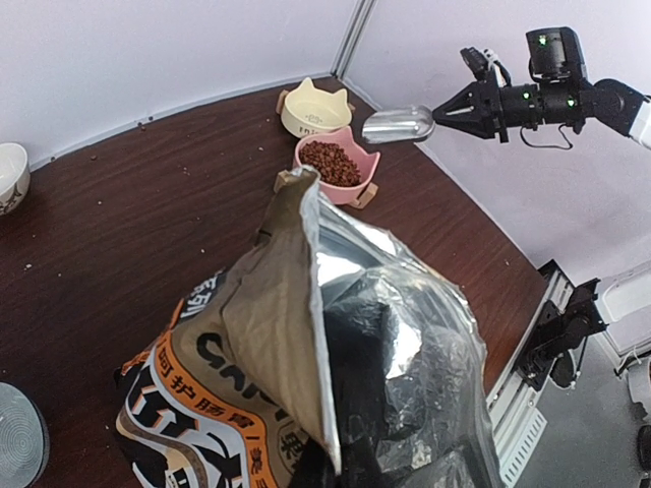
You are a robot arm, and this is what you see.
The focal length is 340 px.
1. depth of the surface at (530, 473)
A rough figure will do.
Estimated at 39 cm.
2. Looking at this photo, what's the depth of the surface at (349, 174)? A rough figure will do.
About 54 cm from the camera.
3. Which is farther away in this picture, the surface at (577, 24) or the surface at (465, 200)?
the surface at (465, 200)
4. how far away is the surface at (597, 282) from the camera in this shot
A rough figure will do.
Somewhere near 43 cm.
